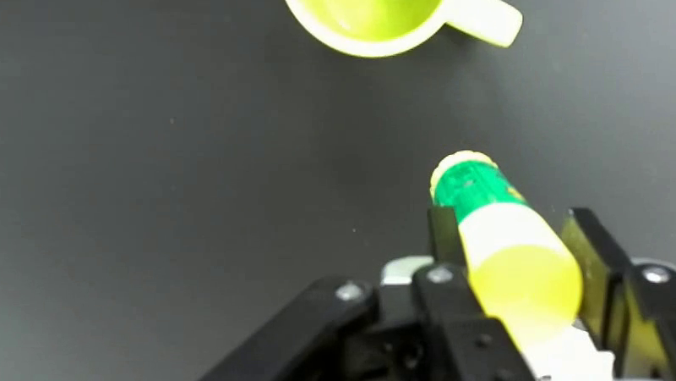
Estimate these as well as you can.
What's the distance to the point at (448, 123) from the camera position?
around 38.4 centimetres
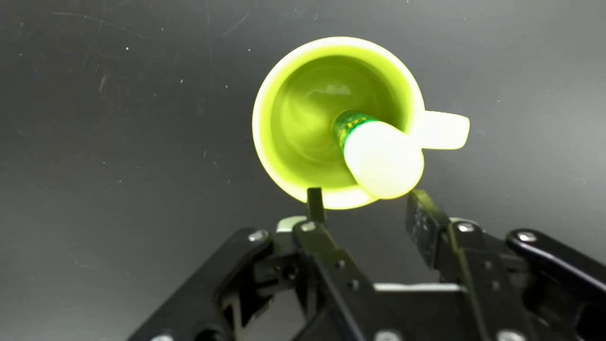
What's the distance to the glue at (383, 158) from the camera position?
around 15.4 centimetres
